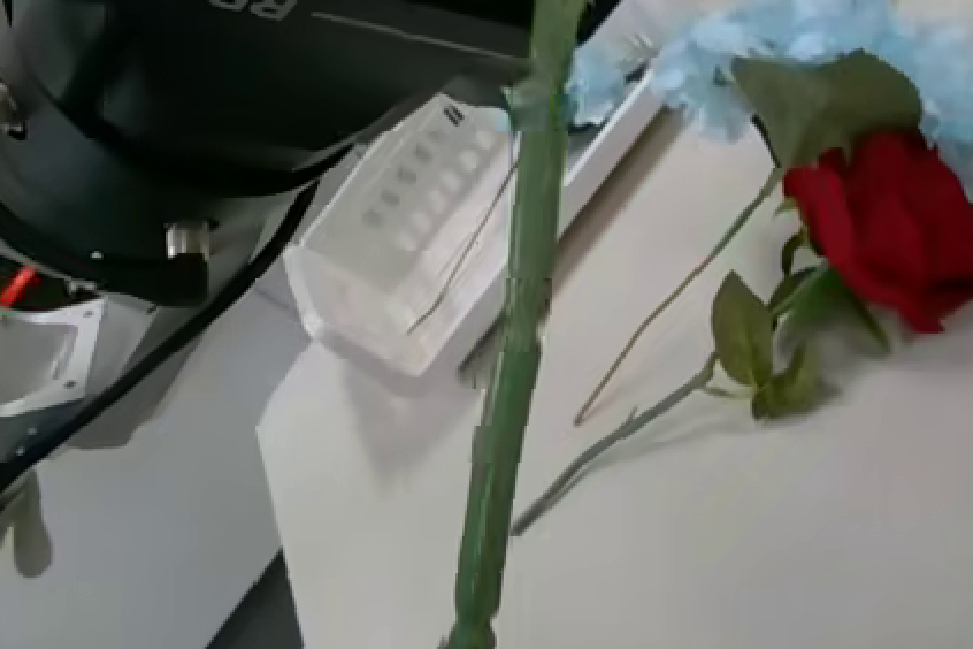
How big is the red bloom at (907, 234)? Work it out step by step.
Actual span ≈ 8.4 cm
Endpoints: (829, 152), (969, 298)
Apparent span = √((969 - 829)² + (298 - 152)²) = 202 px
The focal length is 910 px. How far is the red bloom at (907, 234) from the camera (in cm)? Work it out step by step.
Depth = focal length × actual span / apparent span = 910 × 8.4 / 202 = 37.8 cm
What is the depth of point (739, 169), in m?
0.569
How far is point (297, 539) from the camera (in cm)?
77.3
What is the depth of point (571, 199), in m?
0.666
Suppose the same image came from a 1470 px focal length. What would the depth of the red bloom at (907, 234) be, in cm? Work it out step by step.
Depth = focal length × actual span / apparent span = 1470 × 8.4 / 202 = 61.1 cm
